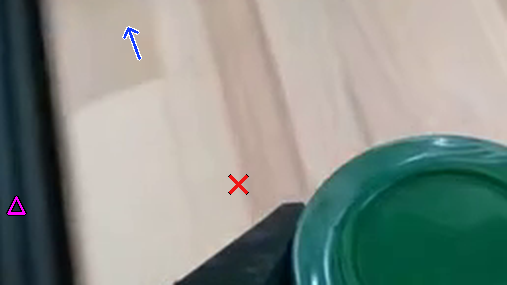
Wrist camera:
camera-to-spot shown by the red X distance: 252 mm
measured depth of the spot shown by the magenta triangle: 275 mm
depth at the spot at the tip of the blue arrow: 295 mm
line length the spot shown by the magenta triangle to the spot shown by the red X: 89 mm
